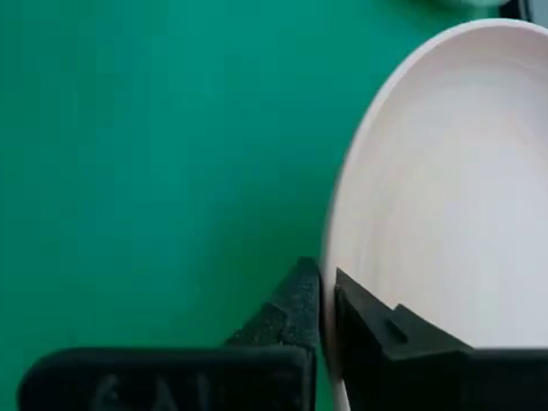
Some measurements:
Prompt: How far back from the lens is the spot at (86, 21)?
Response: 18.8 cm

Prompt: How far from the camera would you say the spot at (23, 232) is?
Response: 15.3 cm

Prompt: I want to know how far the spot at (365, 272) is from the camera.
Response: 12.5 cm

